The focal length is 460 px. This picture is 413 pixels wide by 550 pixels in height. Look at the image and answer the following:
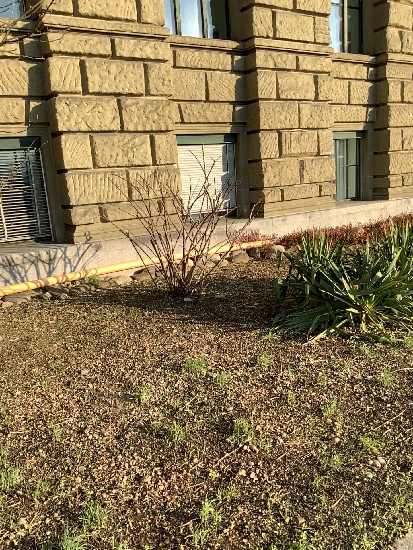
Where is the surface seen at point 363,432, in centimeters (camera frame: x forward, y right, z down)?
(255, 88, 91)

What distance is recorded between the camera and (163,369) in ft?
11.1

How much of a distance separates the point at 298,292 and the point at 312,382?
4.94 feet

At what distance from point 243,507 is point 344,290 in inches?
101

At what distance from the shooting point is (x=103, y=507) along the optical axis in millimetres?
2047

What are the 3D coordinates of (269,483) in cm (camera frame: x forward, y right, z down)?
(217, 30, 102)

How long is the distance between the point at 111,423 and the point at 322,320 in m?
2.15

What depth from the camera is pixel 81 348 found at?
3.82 m

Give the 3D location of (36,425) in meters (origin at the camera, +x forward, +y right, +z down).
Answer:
(2.70, -1.00, 0.93)

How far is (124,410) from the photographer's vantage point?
2861 mm

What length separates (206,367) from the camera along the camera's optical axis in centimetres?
340

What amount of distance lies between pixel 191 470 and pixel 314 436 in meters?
0.72

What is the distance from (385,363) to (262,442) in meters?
1.31

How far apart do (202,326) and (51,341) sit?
1.33 metres

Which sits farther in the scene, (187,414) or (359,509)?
(187,414)

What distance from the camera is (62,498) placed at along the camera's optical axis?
210 centimetres

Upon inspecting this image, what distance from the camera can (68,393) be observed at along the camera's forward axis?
308 cm

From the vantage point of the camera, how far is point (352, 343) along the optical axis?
143 inches

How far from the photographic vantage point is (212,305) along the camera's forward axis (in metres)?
4.82
